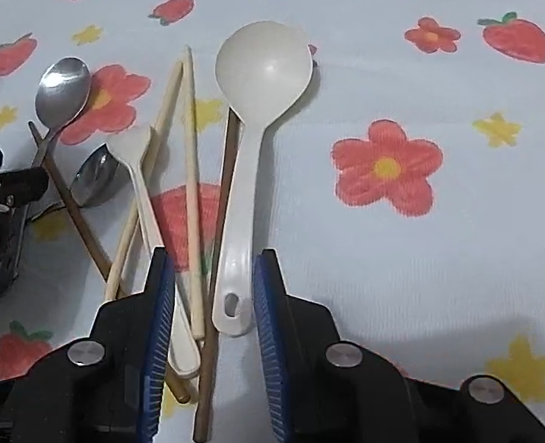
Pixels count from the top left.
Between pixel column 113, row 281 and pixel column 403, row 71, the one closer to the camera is pixel column 113, row 281.
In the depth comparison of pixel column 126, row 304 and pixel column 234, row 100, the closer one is pixel column 126, row 304.
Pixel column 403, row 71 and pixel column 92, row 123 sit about 18.9 centimeters from each other.
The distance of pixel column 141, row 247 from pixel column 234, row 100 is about 9.2 centimeters.
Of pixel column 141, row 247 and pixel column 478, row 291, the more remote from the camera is pixel column 141, row 247.
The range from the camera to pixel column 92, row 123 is 26.4 centimeters.
